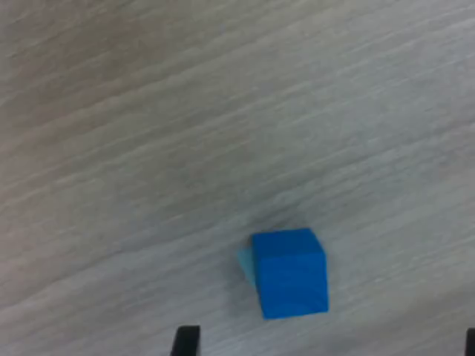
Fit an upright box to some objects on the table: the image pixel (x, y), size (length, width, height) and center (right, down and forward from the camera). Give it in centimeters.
blue cube: [290, 271], [2.6, 2.5, 2.6], [1.9, 3.6, 18.1] cm

